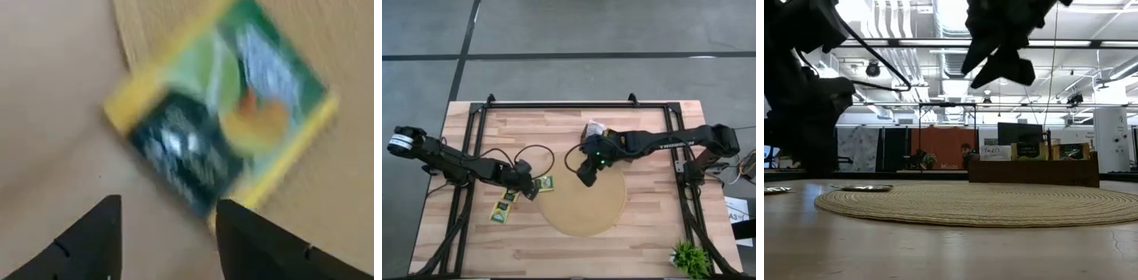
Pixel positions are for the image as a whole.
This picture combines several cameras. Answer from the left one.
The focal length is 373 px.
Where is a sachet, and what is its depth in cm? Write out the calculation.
Location: (220, 102)
Opposite edges: (166, 40), (285, 171)
Apparent size = √((285 - 166)² + (171 - 40)²) = 177 px
True size ≈ 6.7 cm
Depth = focal length × true size / apparent size = 373 × 6.7 / 177 = 14.1 cm
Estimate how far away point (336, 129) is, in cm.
15.5
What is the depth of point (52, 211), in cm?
12.3
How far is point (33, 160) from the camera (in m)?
0.121
